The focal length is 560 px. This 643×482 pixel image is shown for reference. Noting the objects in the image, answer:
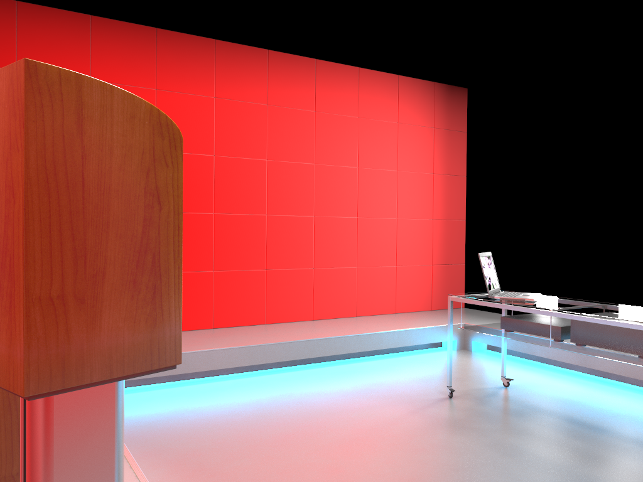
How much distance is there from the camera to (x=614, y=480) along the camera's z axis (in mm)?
2488

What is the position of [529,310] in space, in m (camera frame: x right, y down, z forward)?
(1.18, 0.39, 3.16)

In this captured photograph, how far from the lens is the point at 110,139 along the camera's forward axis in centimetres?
75

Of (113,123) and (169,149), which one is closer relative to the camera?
(113,123)

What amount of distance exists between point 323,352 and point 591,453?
2.15 meters

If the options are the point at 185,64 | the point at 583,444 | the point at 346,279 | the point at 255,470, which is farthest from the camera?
the point at 346,279

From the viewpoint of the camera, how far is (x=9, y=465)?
3.70 feet

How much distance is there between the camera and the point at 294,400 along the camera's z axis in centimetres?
362

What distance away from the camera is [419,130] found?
5972mm

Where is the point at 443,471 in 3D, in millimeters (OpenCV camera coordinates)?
(559, 1061, 2561)

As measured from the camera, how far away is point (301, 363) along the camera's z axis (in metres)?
4.60

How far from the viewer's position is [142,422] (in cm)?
318

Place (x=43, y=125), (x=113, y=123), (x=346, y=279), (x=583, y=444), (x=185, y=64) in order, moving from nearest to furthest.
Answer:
1. (x=43, y=125)
2. (x=113, y=123)
3. (x=583, y=444)
4. (x=185, y=64)
5. (x=346, y=279)

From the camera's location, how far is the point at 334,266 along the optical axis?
545 cm

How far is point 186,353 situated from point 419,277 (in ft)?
9.63

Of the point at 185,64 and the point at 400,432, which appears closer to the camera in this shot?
the point at 400,432

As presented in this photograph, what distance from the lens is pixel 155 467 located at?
2572mm

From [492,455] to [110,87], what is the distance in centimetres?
263

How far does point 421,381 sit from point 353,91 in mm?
2920

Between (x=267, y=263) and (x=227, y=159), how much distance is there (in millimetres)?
995

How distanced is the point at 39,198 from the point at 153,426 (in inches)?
108

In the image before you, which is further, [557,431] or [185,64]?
[185,64]

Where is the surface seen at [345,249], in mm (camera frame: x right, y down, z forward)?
(233, 84, 5510)
